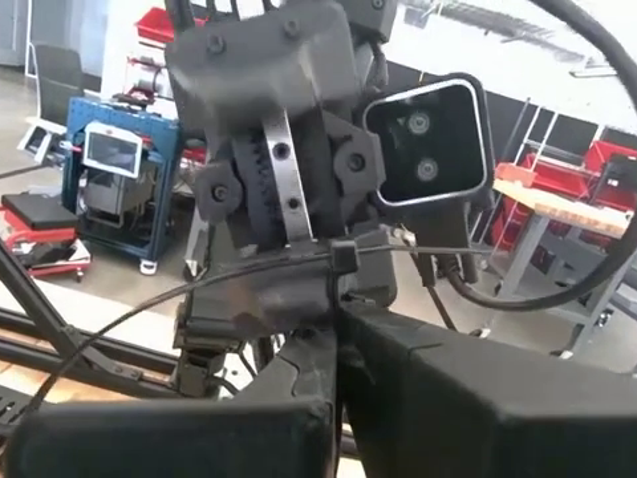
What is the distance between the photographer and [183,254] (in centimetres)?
274.3

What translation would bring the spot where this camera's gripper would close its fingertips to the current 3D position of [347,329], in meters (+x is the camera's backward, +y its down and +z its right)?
(0.019, 0.000, 0.002)

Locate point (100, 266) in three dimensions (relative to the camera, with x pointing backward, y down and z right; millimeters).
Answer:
(-2335, 153, -1229)

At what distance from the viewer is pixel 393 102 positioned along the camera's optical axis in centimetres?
17.6

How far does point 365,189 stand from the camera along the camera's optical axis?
16.6cm

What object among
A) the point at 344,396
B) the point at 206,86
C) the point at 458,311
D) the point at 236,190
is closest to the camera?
the point at 344,396

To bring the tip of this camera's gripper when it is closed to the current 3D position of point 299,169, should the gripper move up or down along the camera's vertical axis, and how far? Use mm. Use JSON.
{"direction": "up", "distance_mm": 45}

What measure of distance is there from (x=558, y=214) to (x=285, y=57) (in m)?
2.849

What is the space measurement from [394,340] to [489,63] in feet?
15.920

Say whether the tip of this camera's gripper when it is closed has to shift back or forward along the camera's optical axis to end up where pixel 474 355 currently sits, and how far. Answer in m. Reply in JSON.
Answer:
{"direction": "back", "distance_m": 0.050}

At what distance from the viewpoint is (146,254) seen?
8.092 feet

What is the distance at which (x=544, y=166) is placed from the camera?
390.9 cm

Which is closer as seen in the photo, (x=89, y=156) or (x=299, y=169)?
(x=299, y=169)

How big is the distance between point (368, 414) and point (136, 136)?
231.1 cm

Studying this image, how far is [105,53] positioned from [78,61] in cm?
160.2

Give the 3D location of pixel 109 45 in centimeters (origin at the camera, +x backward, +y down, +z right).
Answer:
(-405.7, -188.6, -204.3)

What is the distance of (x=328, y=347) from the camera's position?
0.078m

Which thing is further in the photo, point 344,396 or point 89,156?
point 89,156

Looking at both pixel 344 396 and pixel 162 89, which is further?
pixel 162 89

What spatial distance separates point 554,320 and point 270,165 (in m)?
4.050

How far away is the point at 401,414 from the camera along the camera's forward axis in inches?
2.53

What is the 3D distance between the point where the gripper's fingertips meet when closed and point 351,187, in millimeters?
68

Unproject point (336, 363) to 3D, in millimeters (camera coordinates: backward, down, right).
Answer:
(-74, 21, 3)

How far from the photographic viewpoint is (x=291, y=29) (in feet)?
0.462

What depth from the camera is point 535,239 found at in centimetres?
275.7

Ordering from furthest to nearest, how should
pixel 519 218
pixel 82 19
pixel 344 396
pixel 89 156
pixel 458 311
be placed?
pixel 82 19 > pixel 519 218 > pixel 458 311 > pixel 89 156 > pixel 344 396

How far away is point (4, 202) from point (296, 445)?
2.591 metres
